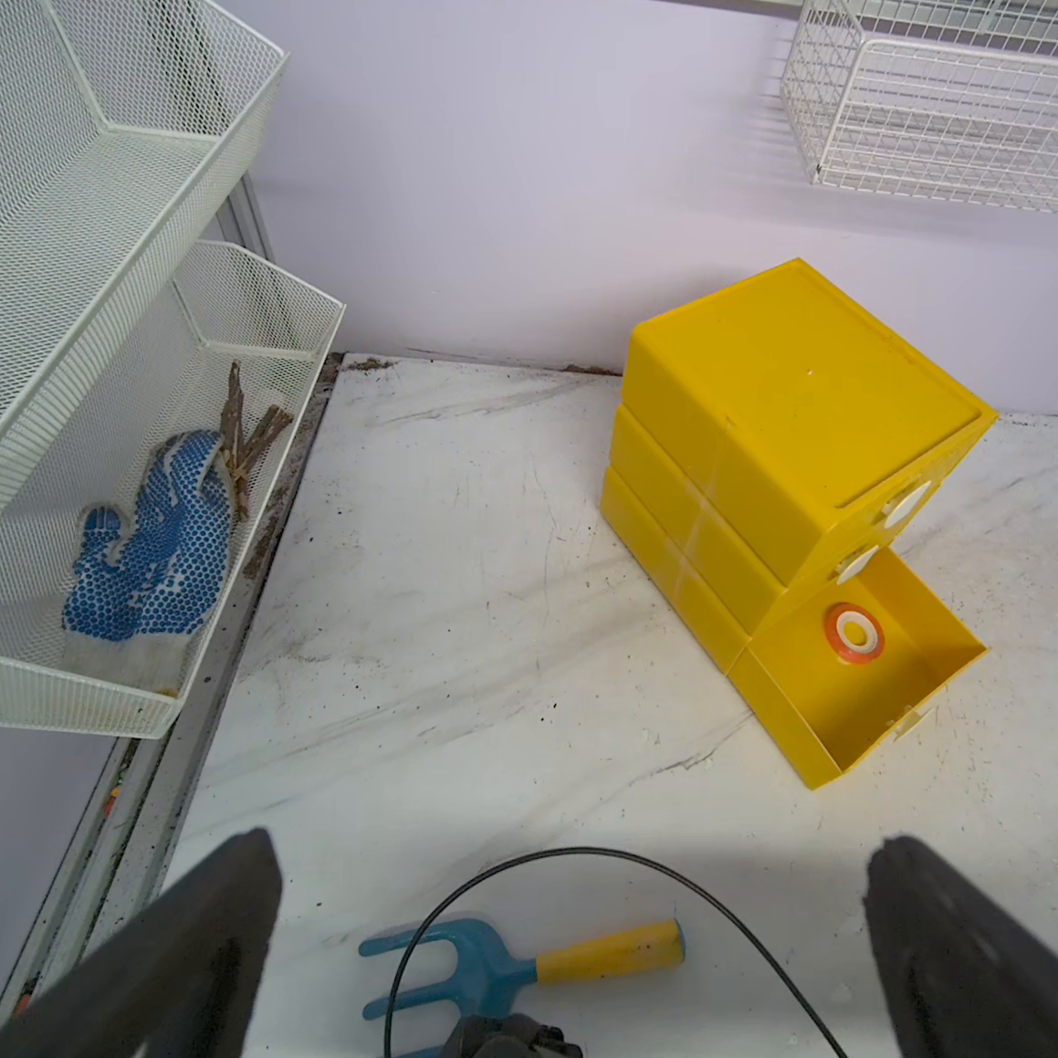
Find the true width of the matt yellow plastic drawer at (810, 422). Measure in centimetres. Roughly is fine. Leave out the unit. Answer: 21
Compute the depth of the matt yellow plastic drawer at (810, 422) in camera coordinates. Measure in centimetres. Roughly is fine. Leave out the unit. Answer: 42
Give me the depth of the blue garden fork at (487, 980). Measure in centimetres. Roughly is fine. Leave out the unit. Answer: 41
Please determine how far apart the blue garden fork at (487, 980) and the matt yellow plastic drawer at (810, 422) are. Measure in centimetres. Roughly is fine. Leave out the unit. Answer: 41
